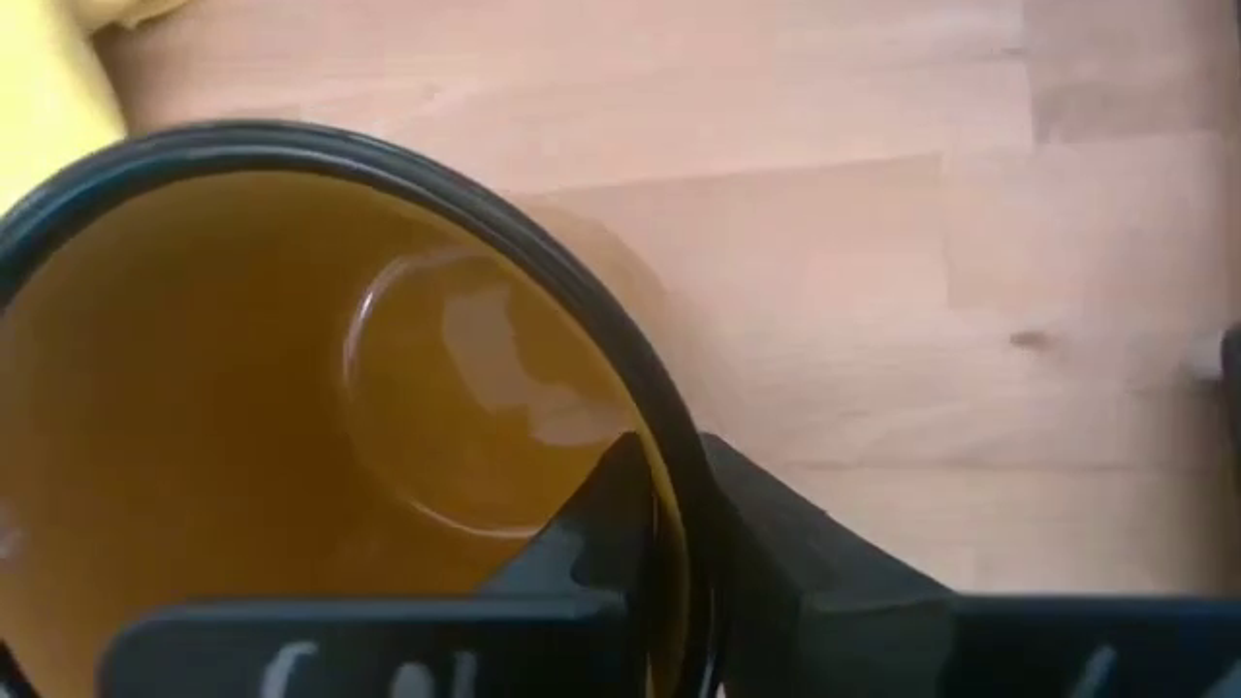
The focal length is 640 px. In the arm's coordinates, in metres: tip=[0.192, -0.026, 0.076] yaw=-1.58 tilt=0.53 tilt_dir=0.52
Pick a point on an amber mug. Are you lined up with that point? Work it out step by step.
Amber mug: pixel (330, 377)
Where the gripper would land: (738, 433)
Gap right in the image: about -0.092 m
Gap up in the image: about 0.015 m
Image right, in the arm's axes = (cos(yaw), sin(yaw)) = (cos(-1.58), sin(-1.58)) = (-0.009, -1.000)
Image up, in the arm's axes = (-sin(yaw), cos(yaw)) = (1.000, -0.009)
Move = gap right * image right + gap up * image up = -0.092 * (-0.009, -1.000) + 0.015 * (1.000, -0.009) = (0.016, 0.092) m
Goal = tip + move = (0.192, -0.026) + (0.016, 0.092) = (0.208, 0.066) m
Distance to move = sqrt(0.016^2 + 0.092^2) = 0.093 m
Lined up (within 0.02 m)? 0.093 >= 0.02, so no
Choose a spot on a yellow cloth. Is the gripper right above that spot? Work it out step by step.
Yellow cloth: pixel (63, 123)
Where the gripper would land: (738, 433)
Gap right in the image: about -0.274 m
Gap up in the image: about 0.125 m
Image right, in the arm's axes = (cos(yaw), sin(yaw)) = (cos(-1.58), sin(-1.58)) = (-0.009, -1.000)
Image up, in the arm's axes = (-sin(yaw), cos(yaw)) = (1.000, -0.009)
Move = gap right * image right + gap up * image up = -0.274 * (-0.009, -1.000) + 0.125 * (1.000, -0.009) = (0.127, 0.273) m
Goal = tip + move = (0.192, -0.026) + (0.127, 0.273) = (0.319, 0.247) m
Distance to move = sqrt(0.127^2 + 0.273^2) = 0.301 m
Lined up (within 0.02 m)? 0.301 >= 0.02, so no
